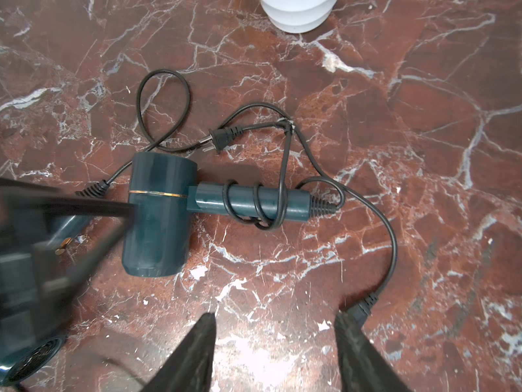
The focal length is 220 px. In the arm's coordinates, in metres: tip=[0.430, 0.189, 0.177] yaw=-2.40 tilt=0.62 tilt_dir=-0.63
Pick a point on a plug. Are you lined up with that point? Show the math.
Plug: at (359, 311)
Spot straight below the gripper: (294, 266)
Offset right in the image ≈ 0.068 m
Offset up in the image ≈ -0.039 m
Image right, in the arm's axes = (cos(yaw), sin(yaw)) = (cos(-2.40), sin(-2.40)) = (-0.737, -0.675)
Image up, in the arm's axes = (-sin(yaw), cos(yaw)) = (0.675, -0.737)
Move = offset right × image right + offset up × image up = 0.068 × (-0.737, -0.675) + (-0.039) × (0.675, -0.737) = (-0.076, -0.017) m
New position = tip + move = (0.430, 0.189) + (-0.076, -0.017) = (0.354, 0.172) m
Distance to move = √((-0.076)² + (-0.017)²) = 0.078 m
Lined up (within 0.02 m)? 0.078 ≥ 0.02, so no
